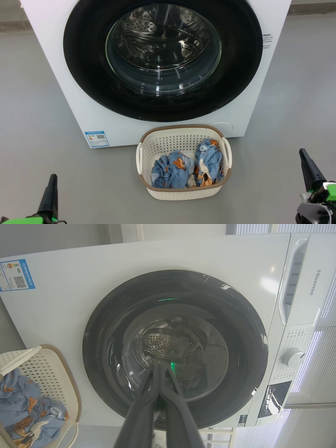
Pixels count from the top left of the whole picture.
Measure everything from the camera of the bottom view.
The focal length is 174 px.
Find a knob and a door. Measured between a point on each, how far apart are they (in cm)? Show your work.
Knob: at (292, 357), depth ≈ 46.1 cm
Door: at (107, 329), depth ≈ 42.4 cm
Offset in the image plane ≈ 48.9 cm
Depth offset = 46.1 - 42.4 = 3.7 cm
Distance = √(offset in the image plane² + depth offset²) = √(48.9² + 3.7²) = 49.0 cm
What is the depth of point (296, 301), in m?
0.402
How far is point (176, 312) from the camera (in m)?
0.436
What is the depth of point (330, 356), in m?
1.593
